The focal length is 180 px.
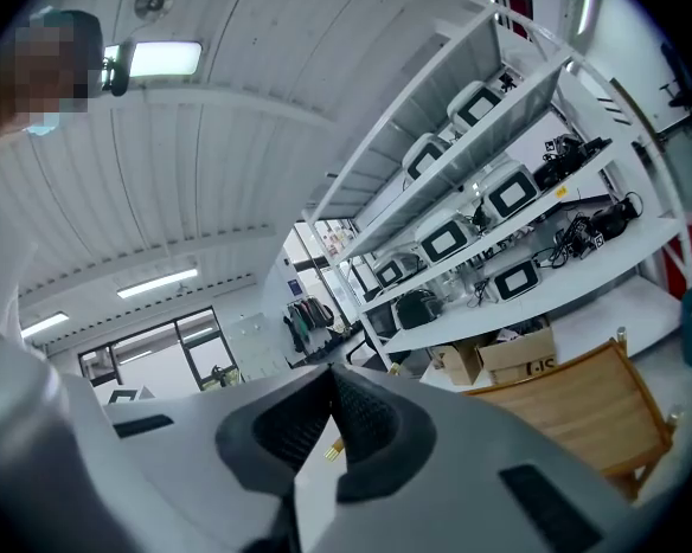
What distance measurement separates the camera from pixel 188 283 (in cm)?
283.1

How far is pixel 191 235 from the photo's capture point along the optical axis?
1922 mm

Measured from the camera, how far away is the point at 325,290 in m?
5.65

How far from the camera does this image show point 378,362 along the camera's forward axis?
1692 millimetres

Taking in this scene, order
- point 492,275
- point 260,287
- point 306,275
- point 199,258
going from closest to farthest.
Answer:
1. point 492,275
2. point 199,258
3. point 260,287
4. point 306,275

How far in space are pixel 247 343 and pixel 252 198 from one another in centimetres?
275.6

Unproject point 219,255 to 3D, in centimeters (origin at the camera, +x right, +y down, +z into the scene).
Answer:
(-223.1, -38.9, 275.1)

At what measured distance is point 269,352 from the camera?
10.959 ft

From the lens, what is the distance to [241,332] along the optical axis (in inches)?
126.42

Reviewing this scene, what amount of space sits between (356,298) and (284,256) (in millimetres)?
4184

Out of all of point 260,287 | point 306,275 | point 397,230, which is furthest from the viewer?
point 306,275

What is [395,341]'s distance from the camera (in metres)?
1.33

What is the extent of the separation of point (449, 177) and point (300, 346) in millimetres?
4096

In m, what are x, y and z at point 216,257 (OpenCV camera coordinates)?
(-2.316, -0.351, 2.756)

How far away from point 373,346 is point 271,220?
2.44 metres

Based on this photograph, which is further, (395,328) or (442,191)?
(395,328)

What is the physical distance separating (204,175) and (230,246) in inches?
51.92

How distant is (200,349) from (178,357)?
54.9 cm

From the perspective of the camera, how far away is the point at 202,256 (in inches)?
97.43

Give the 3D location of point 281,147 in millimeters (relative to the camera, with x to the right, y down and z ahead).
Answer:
(-686, -1424, 1651)

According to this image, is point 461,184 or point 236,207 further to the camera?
point 236,207

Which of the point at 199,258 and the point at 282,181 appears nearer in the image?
the point at 282,181

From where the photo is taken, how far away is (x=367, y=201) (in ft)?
5.58
